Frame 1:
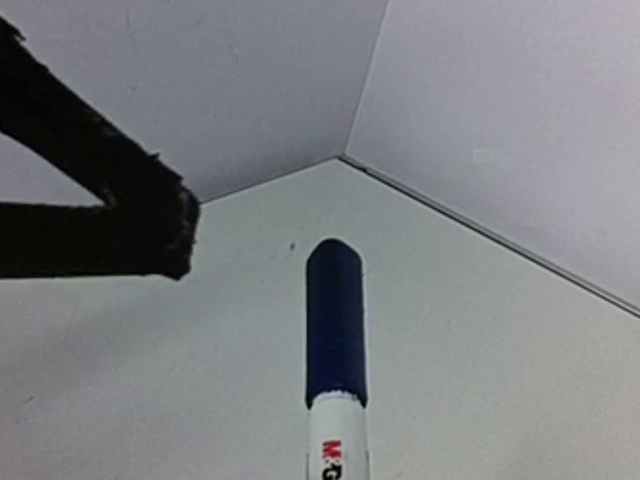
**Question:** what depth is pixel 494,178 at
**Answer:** Somewhere near 70.7 centimeters.

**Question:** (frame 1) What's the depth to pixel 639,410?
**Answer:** The camera is 46.4 centimeters from pixel 639,410.

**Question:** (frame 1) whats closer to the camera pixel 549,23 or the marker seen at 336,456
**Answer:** The marker seen at 336,456, by the look of it.

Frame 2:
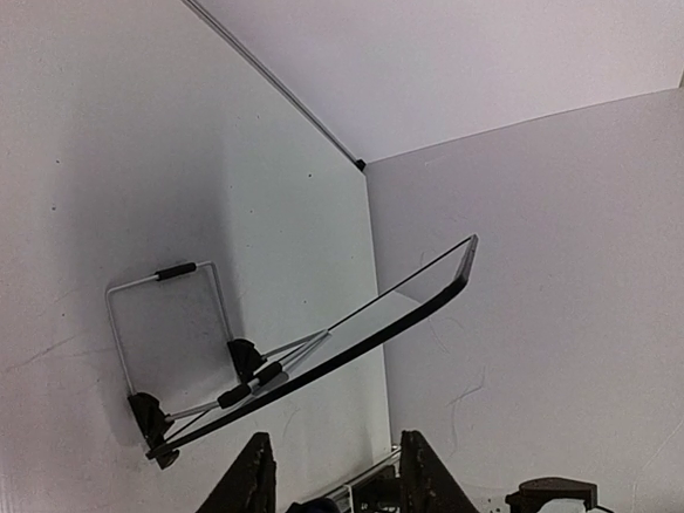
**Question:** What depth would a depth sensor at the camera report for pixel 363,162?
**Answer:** 110.3 centimeters, roughly.

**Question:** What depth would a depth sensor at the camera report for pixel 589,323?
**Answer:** Its depth is about 76.2 centimeters.

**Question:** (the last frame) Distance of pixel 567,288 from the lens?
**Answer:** That's 80.2 centimeters.

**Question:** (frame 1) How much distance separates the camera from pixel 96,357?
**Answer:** Around 38.4 centimeters.

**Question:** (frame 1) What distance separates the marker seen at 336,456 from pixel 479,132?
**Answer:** Just about 64.7 centimeters.

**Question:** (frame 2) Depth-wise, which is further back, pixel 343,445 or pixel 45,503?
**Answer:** Pixel 343,445 is the farther one.

